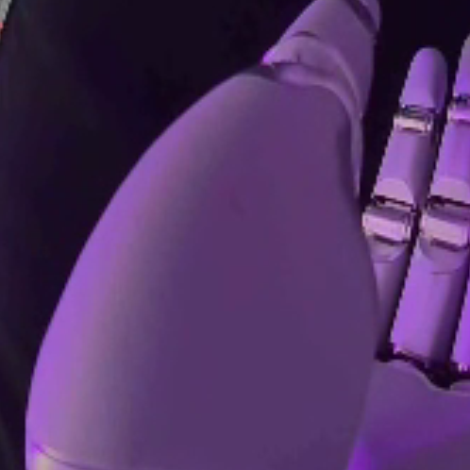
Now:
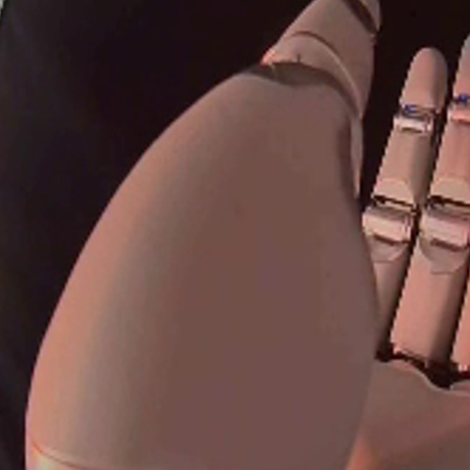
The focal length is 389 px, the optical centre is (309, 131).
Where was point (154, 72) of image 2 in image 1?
[162, 66]
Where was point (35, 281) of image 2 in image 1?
[42, 270]
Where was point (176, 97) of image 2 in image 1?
[185, 91]
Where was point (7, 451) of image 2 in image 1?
[10, 438]
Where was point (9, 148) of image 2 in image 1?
[17, 139]
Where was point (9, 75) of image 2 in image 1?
[18, 66]
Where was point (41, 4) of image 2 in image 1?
out of view
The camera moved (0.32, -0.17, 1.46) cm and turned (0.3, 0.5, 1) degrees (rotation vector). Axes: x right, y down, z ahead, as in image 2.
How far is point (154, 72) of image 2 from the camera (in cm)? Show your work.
In image 1: (162, 66)
Lens distortion: too large to triangulate
Depth by eye: about 74.4 cm
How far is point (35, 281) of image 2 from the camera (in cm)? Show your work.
In image 1: (42, 270)
Lens distortion: too large to triangulate
Depth by eye: about 73.0 cm
